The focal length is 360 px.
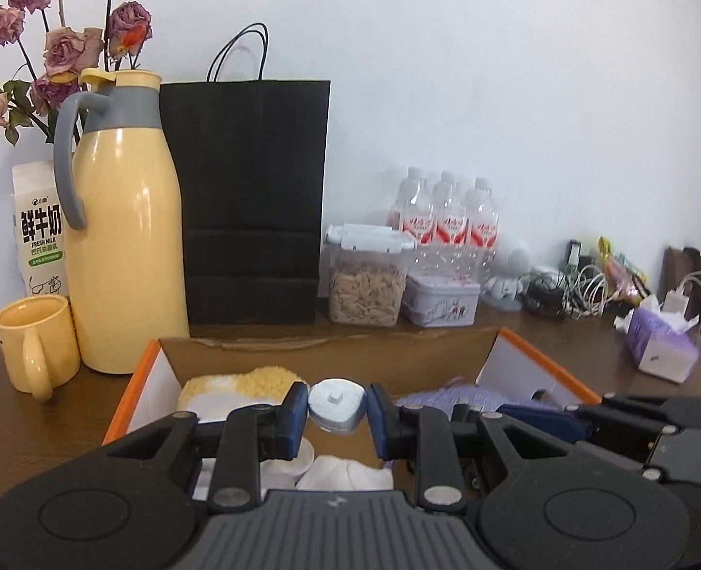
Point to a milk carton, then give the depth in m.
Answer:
(38, 231), 0.320 m

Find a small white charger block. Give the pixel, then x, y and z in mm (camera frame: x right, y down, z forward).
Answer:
(338, 406), at (-4, 45, 129)

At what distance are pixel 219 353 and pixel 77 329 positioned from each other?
7.21 inches

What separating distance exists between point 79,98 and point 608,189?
38.14 inches

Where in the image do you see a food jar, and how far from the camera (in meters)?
(368,275), 0.475 meters

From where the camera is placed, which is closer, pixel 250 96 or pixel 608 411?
pixel 608 411

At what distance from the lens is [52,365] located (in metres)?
0.258

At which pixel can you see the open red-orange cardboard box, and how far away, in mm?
[538,366], 286 mm

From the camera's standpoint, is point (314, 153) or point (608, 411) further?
point (314, 153)

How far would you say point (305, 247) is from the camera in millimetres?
464

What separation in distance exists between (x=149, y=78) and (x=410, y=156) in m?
0.419

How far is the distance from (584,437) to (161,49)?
67.8 centimetres

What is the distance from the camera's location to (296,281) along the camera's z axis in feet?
1.556

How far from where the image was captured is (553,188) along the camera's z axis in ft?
2.127

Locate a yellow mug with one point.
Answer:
(36, 347)

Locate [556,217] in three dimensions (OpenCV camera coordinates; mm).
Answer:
(437, -147, 669)

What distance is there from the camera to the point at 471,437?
0.299 ft

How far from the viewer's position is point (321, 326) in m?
0.491

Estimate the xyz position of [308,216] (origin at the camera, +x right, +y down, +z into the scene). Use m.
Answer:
(-0.053, -0.087, 0.452)

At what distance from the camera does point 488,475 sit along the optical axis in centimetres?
7.7

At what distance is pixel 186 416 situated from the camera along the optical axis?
91 mm

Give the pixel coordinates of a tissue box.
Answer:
(660, 341)

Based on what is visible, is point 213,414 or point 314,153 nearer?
point 213,414
